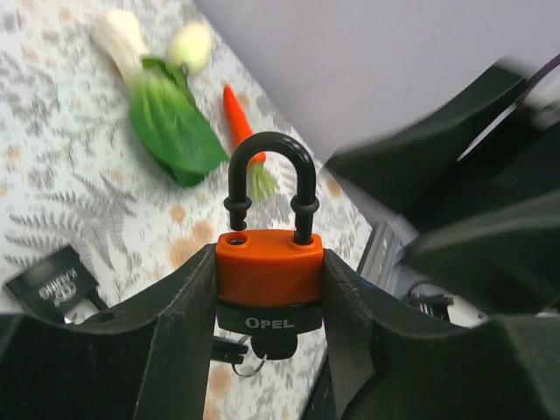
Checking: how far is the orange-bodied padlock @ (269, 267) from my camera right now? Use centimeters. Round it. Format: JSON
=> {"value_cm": 13}
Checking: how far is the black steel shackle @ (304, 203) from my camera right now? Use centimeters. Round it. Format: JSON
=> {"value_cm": 12}
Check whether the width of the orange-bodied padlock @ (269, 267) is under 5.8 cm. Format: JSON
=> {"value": true}
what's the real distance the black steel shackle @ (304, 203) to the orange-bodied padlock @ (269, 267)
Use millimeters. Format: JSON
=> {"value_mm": 27}
